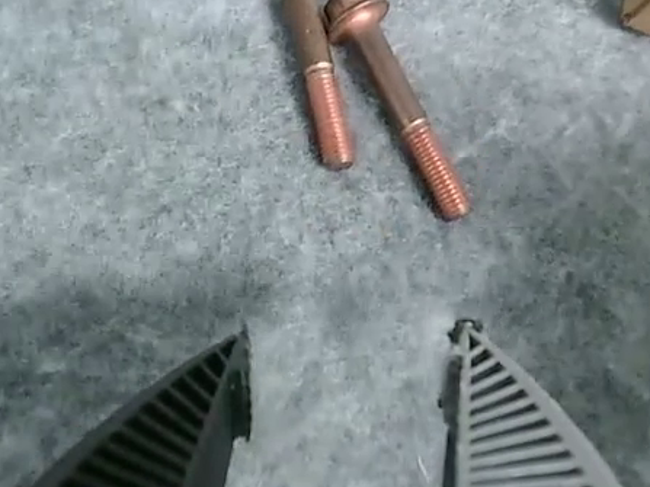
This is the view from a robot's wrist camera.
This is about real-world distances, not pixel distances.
<question>Could you work out the distance between the spot at column 575, row 247 and the spot at column 505, row 369?</question>
<answer>9.8 centimeters.</answer>
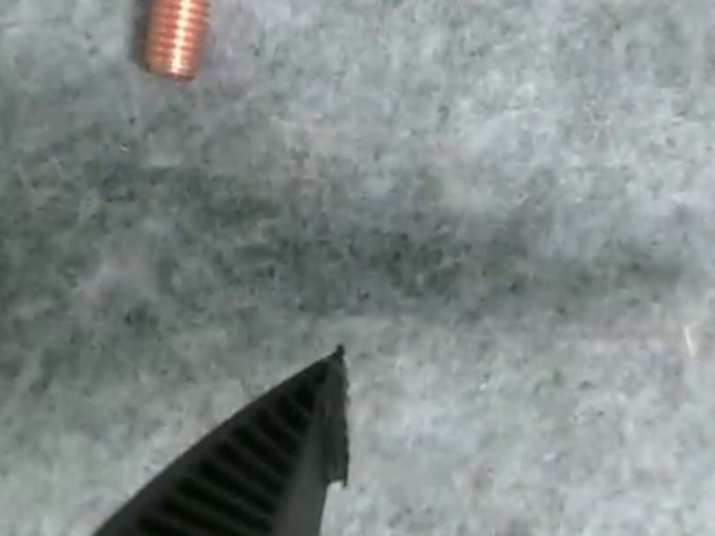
<question>Could you work out the distance between the spot at column 669, row 201 and the spot at column 683, row 458?</question>
<answer>4.7 centimeters.</answer>
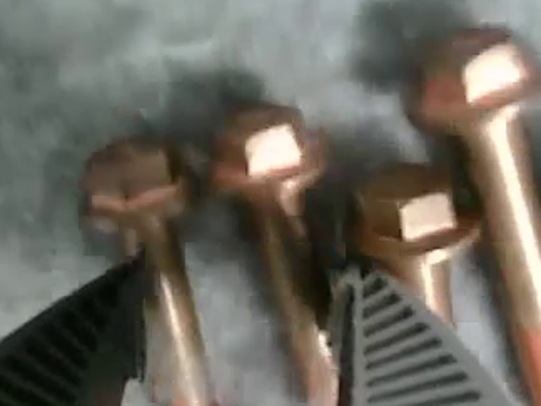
<question>Could you work out the distance between the spot at column 283, row 72 and the spot at column 22, row 19?</question>
<answer>3.9 centimeters.</answer>
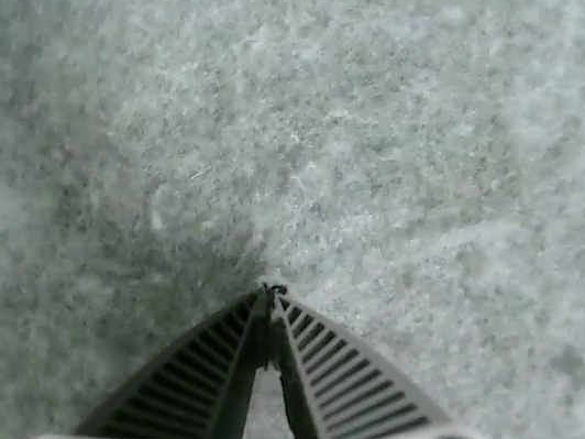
<question>Could you work out the distance between the spot at column 474, row 393 and the spot at column 343, row 409?</question>
<answer>6.4 centimeters.</answer>
